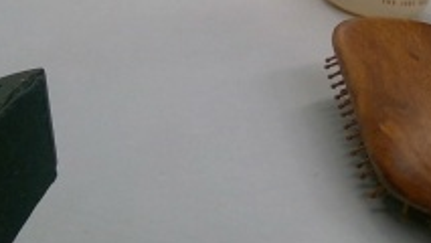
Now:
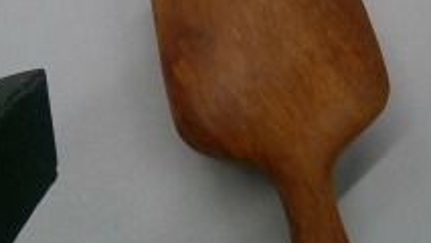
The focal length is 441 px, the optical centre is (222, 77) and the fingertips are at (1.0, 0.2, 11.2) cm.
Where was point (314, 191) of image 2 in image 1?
out of view
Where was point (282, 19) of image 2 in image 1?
out of view
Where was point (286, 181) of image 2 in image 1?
out of view
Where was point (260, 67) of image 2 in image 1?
out of view
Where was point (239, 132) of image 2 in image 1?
out of view
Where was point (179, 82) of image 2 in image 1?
[387, 135]
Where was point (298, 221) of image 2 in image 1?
out of view
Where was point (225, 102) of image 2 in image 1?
out of view
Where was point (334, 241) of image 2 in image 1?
out of view
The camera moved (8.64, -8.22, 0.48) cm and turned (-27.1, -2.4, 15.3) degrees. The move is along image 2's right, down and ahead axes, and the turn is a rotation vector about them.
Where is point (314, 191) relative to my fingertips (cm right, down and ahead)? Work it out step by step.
Match in image 1: out of view, so can't triangulate
Depth: about 14.6 cm
Right of the camera = (x - centre x) * depth / focal length = (314 - 222) * 14.6 / 441 = 3.0 cm
Down from the camera = (y - centre y) * depth / focal length = (191 - 77) * 14.6 / 441 = 3.8 cm
From the fingertips = (right, down, depth) - fingertips = (3.0, 3.8, 14.6) - (1.0, 0.2, 11.2) = (2.0, 3.6, 3.4) cm
Would the fingertips close on that exact spot? no
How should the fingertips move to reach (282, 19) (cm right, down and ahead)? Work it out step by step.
Match in image 1: out of view, so can't triangulate
Depth: about 16.5 cm
Right of the camera = (x - centre x) * depth / focal length = (282 - 222) * 16.5 / 441 = 2.2 cm
Down from the camera = (y - centre y) * depth / focal length = (19 - 77) * 16.5 / 441 = -2.2 cm
From the fingertips = (right, down, depth) - fingertips = (2.2, -2.2, 16.5) - (1.0, 0.2, 11.2) = (1.2, -2.4, 5.3) cm
Would the fingertips close on that exact spot? no
